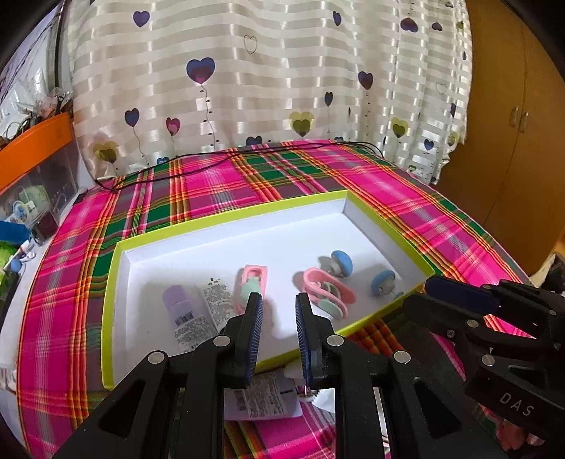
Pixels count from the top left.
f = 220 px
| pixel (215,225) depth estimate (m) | 0.227 |
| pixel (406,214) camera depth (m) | 0.301 |
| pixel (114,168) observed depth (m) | 0.403 |
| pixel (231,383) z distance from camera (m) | 0.069 |
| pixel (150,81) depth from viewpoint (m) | 0.328 |
